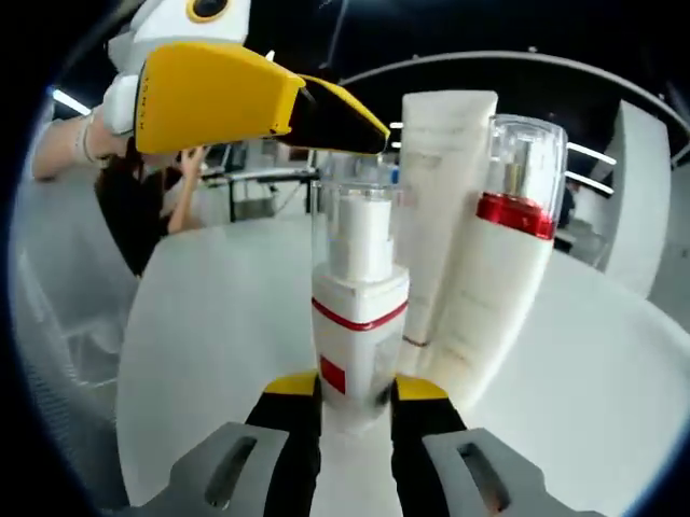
<question>distance camera the white tube at (447, 215)
Measure in centimetres. Round it.</question>
<answer>11</answer>
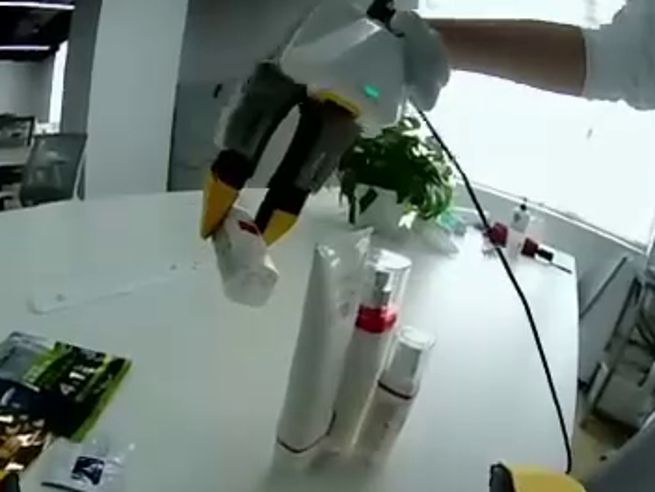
<question>distance camera the green potted plant at (397, 177)
Measure in centimetres. Round it.</question>
<answer>102</answer>
